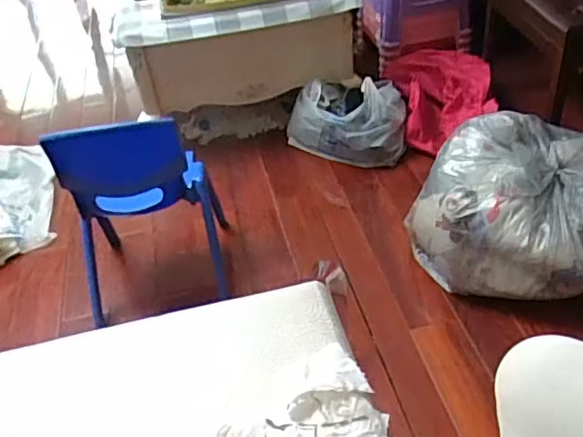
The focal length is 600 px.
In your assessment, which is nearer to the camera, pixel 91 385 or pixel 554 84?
pixel 91 385

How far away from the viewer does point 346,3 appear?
1.89 m

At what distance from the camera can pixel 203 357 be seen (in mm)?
489

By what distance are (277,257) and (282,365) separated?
125.3 cm

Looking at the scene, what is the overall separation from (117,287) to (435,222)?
877mm

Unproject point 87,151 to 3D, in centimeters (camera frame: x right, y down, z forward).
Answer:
(-43.0, -14.1, 128.7)

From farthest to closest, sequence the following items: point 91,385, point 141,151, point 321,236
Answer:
point 321,236 > point 141,151 > point 91,385

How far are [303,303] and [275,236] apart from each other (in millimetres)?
1272

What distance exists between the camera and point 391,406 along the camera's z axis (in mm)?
1338

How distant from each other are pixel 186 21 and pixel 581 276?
4.305 feet

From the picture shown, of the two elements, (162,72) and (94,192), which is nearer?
(94,192)

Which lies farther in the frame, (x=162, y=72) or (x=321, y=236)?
(x=162, y=72)

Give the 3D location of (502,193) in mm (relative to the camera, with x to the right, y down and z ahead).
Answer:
(494, -58, 1388)

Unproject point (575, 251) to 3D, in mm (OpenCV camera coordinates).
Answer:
(643, 75, 1333)

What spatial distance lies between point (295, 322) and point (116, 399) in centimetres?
15.2

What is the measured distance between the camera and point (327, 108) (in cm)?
198.6

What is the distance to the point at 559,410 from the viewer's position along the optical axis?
0.57m

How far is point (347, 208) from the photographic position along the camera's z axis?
1855mm

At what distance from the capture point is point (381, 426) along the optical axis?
43.5cm

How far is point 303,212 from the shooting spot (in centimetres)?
184.2

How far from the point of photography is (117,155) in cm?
129.6

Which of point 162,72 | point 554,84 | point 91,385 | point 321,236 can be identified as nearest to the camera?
point 91,385

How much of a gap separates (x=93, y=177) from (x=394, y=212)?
885mm
